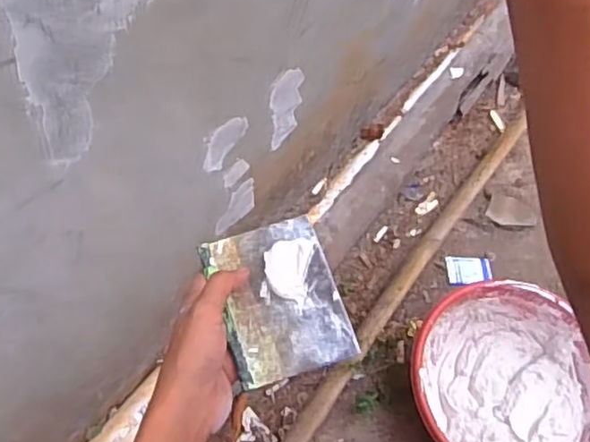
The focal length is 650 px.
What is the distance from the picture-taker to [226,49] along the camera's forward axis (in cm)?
49.2

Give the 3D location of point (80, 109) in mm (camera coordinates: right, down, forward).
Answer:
(-128, -64, 388)

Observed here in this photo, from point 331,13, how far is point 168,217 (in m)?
0.241

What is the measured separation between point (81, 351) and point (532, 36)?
18.68 inches

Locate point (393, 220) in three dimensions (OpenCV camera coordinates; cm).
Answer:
(14.0, 0.4, 94.5)

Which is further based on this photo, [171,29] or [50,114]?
[171,29]

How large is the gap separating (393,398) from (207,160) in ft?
1.383

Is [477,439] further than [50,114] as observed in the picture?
Yes

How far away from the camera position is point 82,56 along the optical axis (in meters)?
0.368

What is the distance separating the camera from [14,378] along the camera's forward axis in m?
0.495

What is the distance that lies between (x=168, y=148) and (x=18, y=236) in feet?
0.468

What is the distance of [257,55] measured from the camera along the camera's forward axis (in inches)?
21.38

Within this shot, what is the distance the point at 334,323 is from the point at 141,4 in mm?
245

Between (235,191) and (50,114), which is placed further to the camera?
(235,191)

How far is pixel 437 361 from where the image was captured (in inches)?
32.93

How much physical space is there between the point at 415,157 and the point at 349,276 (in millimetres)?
207

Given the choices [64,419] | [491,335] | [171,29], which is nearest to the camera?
[171,29]

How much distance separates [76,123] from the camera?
39.2 cm

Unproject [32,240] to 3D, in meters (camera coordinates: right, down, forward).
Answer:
(-0.171, 0.014, 0.414)

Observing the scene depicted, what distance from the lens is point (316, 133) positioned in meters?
0.789

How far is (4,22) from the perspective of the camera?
0.311m

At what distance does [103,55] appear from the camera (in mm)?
382

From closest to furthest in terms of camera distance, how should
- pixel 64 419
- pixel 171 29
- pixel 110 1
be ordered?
pixel 110 1
pixel 171 29
pixel 64 419
